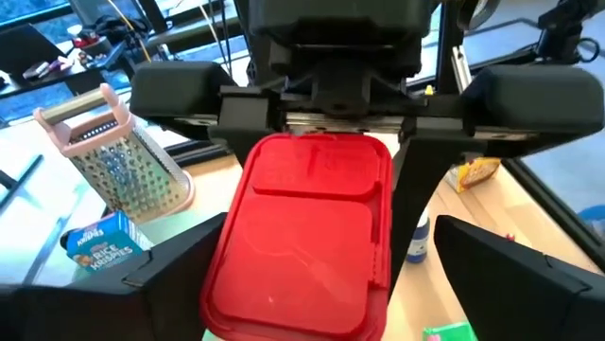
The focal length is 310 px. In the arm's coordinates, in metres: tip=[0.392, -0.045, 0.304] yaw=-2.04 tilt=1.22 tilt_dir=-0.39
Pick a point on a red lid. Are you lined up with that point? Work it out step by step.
Red lid: at (299, 276)
Where the gripper would land, going straight down: (333, 226)
Error right in the picture ≈ -0.009 m
Error up in the picture ≈ -0.027 m
Picture right, in the arm's axes = (cos(yaw), sin(yaw)) = (cos(-2.04), sin(-2.04)) = (-0.452, -0.892)
Picture up, in the arm's axes = (-sin(yaw), cos(yaw)) = (0.892, -0.452)
Move = error right × picture right + error up × picture up = -0.009 × (-0.452, -0.892) + (-0.027) × (0.892, -0.452) = (-0.020, 0.020) m
New position = tip + move = (0.392, -0.045) + (-0.020, 0.020) = (0.372, -0.025) m
Length of the move = √((-0.020)² + 0.020²) = 0.028 m
Lined up (within 0.02 m)? 0.028 ≥ 0.02, so no
